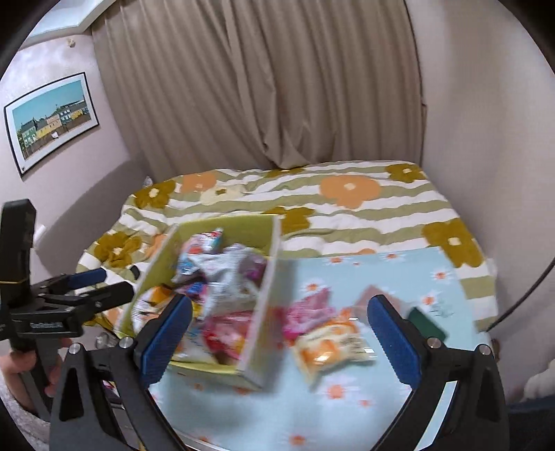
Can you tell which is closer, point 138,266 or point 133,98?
point 138,266

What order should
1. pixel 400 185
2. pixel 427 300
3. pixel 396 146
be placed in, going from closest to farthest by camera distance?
pixel 427 300
pixel 400 185
pixel 396 146

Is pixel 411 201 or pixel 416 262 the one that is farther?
pixel 411 201

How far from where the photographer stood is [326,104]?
3.616 feet

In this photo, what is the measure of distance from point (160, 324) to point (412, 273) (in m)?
0.45

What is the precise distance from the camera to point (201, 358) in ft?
0.81

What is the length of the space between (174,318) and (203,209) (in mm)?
1046

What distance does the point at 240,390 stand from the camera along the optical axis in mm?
279

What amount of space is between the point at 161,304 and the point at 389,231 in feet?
2.48

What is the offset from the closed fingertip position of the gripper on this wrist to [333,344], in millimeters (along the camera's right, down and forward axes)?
(77, 116, 135)

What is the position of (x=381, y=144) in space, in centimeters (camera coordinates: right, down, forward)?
(70.9, -62.1, 123.7)

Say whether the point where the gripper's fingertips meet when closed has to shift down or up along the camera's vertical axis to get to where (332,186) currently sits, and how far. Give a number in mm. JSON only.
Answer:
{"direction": "up", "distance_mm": 270}

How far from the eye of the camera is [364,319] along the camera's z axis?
32.0 cm

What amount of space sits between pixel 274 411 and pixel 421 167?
153.9 centimetres

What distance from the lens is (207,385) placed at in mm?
289

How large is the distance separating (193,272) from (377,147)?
4.551ft

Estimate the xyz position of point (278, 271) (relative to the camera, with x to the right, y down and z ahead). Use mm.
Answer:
(1, 66, 388)

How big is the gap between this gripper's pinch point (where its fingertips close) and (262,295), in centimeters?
15.8

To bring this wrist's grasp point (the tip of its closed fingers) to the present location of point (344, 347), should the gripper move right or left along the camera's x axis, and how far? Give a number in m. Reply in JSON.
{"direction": "right", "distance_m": 0.093}

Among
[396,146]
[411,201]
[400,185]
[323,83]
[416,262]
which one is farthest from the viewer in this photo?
[396,146]

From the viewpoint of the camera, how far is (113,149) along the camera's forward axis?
1149mm

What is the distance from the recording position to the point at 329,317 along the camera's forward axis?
309 mm

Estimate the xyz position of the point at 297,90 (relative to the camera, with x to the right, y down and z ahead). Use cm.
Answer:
(11.8, -85.1, 103.3)

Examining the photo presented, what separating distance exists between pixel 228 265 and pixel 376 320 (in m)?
0.24

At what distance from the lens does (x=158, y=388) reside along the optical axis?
11.03 inches

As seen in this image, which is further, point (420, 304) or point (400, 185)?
point (400, 185)

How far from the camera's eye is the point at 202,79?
1017mm
